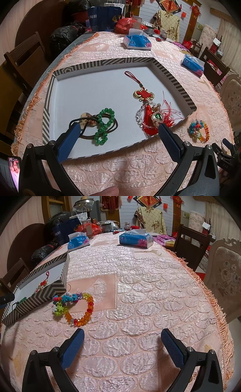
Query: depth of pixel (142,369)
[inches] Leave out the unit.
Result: 3.5
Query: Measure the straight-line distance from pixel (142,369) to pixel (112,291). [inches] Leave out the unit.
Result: 5.4
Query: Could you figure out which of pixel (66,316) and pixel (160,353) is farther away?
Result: pixel (66,316)
